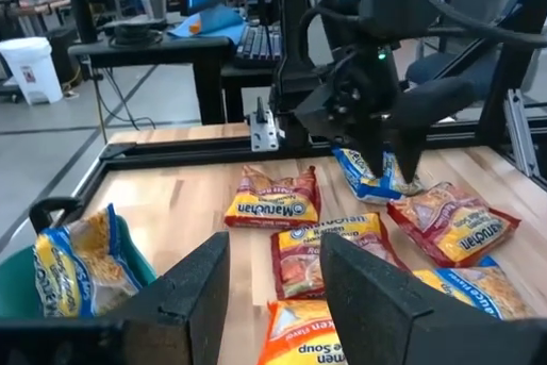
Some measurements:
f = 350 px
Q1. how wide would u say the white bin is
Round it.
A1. 0.4 m

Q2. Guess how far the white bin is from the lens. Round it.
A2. 3.4 m

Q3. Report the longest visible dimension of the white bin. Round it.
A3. 0.6 m

